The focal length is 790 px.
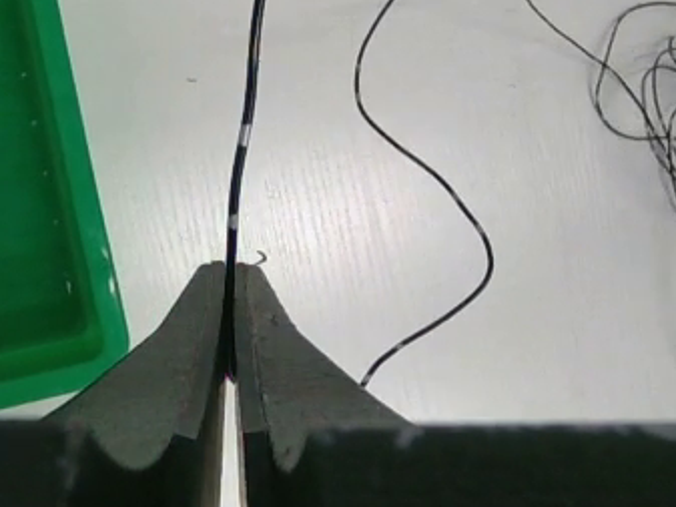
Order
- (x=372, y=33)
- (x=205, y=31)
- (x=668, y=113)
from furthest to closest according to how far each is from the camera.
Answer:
1. (x=668, y=113)
2. (x=372, y=33)
3. (x=205, y=31)

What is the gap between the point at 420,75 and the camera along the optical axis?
442 millimetres

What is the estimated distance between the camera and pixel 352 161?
42.9cm

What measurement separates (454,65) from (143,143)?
18.1 centimetres

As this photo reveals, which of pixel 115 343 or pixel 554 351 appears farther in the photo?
pixel 554 351

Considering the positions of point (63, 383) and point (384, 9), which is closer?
point (63, 383)

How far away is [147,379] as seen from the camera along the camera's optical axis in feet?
0.290

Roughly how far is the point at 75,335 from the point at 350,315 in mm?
144

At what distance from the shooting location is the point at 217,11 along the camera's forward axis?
1.333ft

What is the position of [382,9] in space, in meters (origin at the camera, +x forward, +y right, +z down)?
(0.435, 0.022, -0.135)

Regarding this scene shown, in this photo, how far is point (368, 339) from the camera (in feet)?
1.416

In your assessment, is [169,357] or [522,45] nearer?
[169,357]

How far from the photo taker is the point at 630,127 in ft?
1.591

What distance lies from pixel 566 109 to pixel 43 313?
314mm

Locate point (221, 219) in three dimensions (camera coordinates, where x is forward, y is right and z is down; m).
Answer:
(0.407, -0.063, -0.017)

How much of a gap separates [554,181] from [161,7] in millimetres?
242

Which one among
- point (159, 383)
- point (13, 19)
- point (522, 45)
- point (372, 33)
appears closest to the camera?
point (159, 383)

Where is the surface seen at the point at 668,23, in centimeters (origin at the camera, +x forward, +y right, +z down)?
(49.4, 19.7, -13.9)

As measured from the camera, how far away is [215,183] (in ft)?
1.332

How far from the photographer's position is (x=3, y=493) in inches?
1.23

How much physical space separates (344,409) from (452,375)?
0.373m

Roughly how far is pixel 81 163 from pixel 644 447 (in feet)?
1.057

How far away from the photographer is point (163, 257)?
397 millimetres
